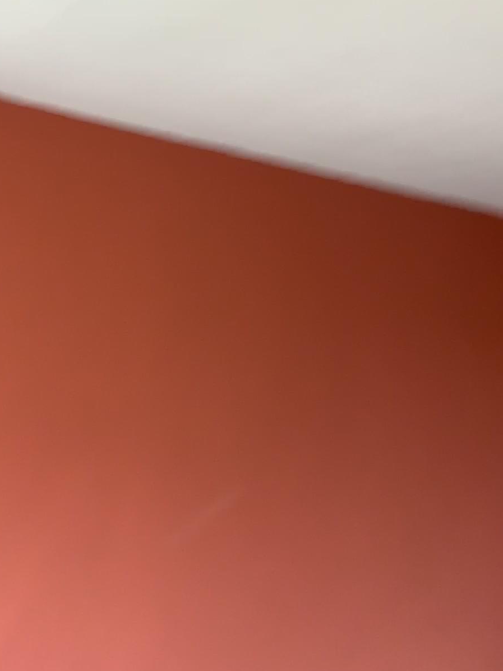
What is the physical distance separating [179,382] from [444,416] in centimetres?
102

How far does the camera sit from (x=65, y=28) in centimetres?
169

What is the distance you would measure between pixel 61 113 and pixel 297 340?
0.92 metres

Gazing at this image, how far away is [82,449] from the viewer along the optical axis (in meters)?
2.17

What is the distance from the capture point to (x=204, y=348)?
2391 millimetres

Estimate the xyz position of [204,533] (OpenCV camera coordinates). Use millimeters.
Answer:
(-123, 520, 2369)

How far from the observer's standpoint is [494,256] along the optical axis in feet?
10.2

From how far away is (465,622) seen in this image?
2945mm

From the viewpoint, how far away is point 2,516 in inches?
80.3

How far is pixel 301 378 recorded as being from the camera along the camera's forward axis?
102 inches

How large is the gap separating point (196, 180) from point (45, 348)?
0.63m

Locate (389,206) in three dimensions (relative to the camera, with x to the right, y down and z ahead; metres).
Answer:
(0.43, -0.40, 2.82)

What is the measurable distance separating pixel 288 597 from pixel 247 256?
37.5 inches

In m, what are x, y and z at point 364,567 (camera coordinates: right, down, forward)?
(0.33, 0.69, 2.70)

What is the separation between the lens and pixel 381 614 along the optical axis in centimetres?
273

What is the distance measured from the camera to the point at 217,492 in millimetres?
2401

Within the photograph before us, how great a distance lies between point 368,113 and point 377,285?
751mm
